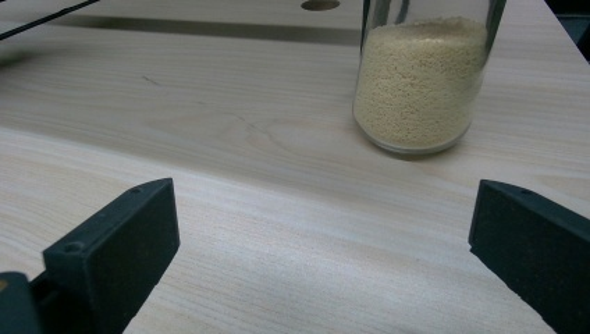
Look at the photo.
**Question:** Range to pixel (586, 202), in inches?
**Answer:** about 7.1 inches

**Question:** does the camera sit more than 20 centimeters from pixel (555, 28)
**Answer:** yes

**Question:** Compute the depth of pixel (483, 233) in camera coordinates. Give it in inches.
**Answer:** about 3.4 inches

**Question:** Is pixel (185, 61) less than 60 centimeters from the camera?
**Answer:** yes

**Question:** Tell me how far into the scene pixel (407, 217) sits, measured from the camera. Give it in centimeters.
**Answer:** about 18.1 centimeters

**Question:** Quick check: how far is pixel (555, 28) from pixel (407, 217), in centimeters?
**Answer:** about 38.4 centimeters

